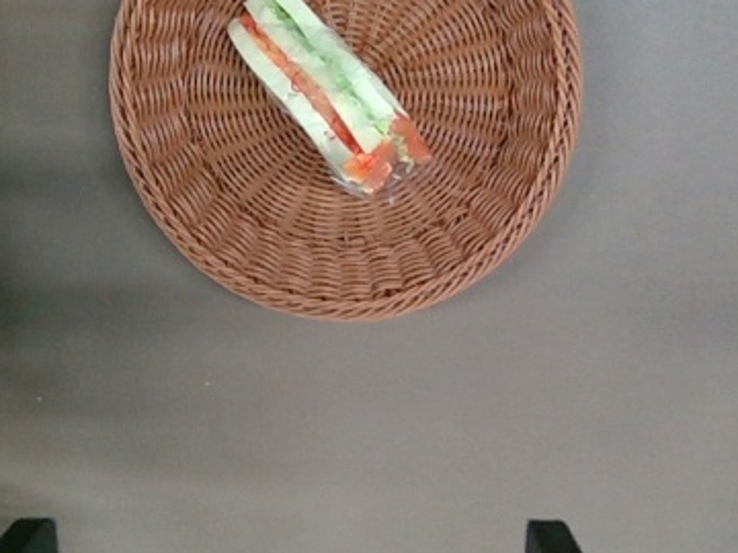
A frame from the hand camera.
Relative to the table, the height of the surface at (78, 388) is 0 centimetres.
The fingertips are 42 centimetres off the table.
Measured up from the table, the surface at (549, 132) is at 5 centimetres.
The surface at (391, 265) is 3 centimetres above the table.
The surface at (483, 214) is 3 centimetres above the table.
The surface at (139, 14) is 5 centimetres above the table.
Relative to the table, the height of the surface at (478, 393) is 0 centimetres.
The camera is 56 centimetres above the table.
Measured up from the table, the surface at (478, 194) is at 2 centimetres.
